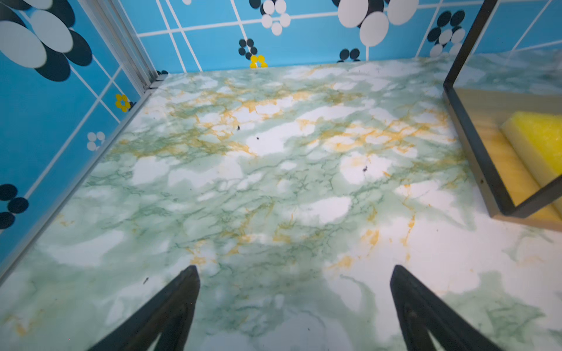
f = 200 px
Give the two-axis move, ignoring depth, that centers the gripper on the yellow sponge at (524, 132). Tell me briefly.
Just 23.9 cm to the right and 2.3 cm up.
How far forward is the yellow sponge at (524, 132), measured from the fingertips along where the gripper points? Tell me briefly.
The yellow sponge at (524, 132) is 12.9 cm ahead.
Ignoring left-right and up-down, how far ahead of the fingers along the approach axis is the black frame bar at (500, 190)? Tell me briefly.
8.3 cm along the approach axis.
If I wanted my jaws lined up with the black frame bar at (500, 190), how far would I slide sideways? Reply in plain English.
For the black frame bar at (500, 190): 18.7 cm to the right.
